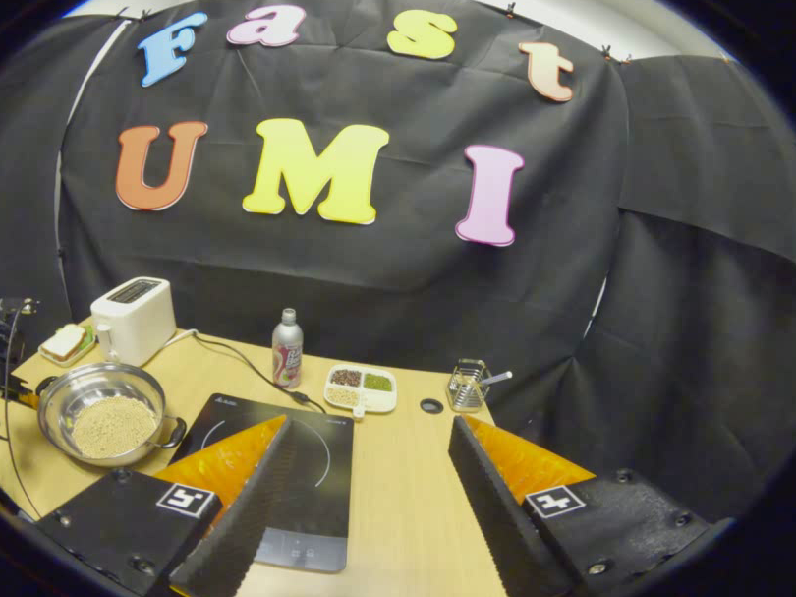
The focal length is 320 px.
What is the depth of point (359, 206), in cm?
77.2
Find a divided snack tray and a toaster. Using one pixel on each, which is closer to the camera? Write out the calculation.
Divided snack tray: at (352, 384), depth ≈ 68.7 cm
Toaster: at (134, 315), depth ≈ 55.3 cm
Comparison: 55.3 < 68.7
Closer to the camera: toaster
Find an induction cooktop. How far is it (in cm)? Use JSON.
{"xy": [309, 531], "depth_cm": 29.5}
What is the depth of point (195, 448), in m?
0.40
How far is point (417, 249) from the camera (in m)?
0.80
